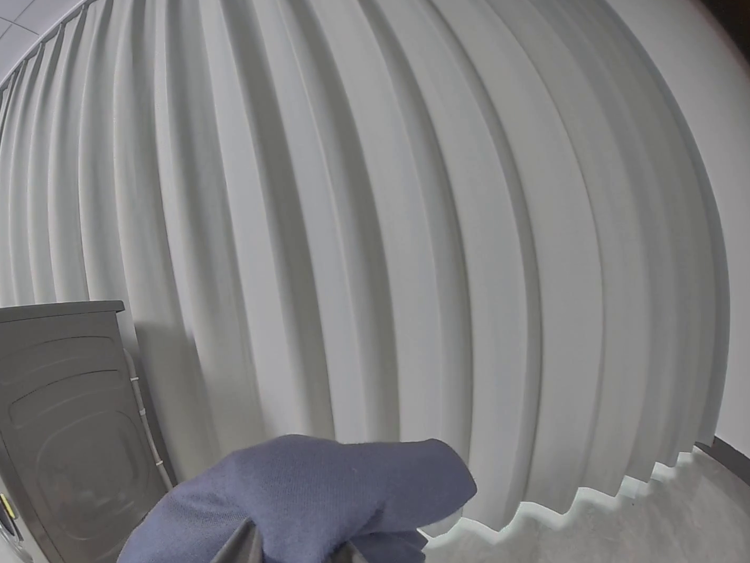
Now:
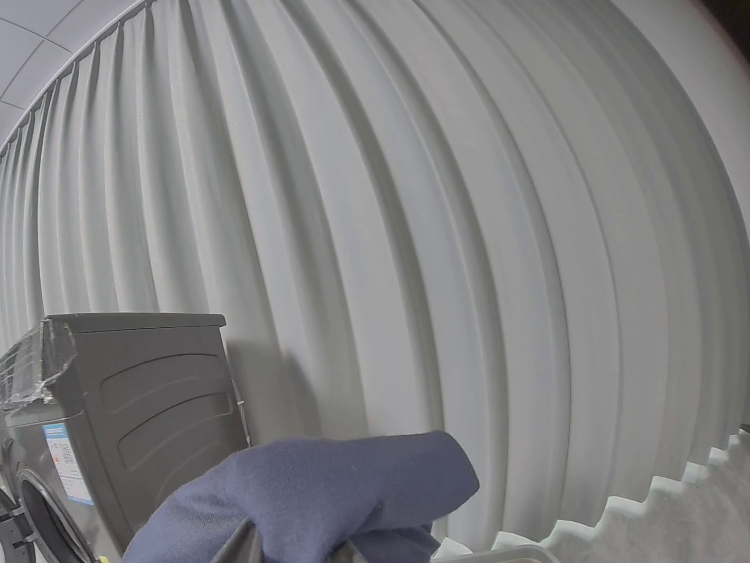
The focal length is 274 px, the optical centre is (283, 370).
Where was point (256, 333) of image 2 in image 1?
[162, 316]
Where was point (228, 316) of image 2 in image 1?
[133, 301]
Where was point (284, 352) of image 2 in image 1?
[188, 334]
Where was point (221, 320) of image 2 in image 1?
[119, 306]
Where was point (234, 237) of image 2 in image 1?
[147, 226]
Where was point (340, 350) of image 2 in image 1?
[232, 334]
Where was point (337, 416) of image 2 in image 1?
[227, 395]
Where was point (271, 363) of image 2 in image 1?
[175, 344]
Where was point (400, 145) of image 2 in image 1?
[299, 134]
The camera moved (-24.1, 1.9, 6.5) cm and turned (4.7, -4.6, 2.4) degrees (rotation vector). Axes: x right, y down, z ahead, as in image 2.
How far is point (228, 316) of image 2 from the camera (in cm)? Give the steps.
Same point in image 1: (133, 301)
Lens distortion: too large to triangulate
Depth by eye ≈ 74.9 cm
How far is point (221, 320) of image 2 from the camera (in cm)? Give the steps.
Same point in image 1: (119, 306)
Lens distortion: too large to triangulate
Depth by eye ≈ 63.1 cm
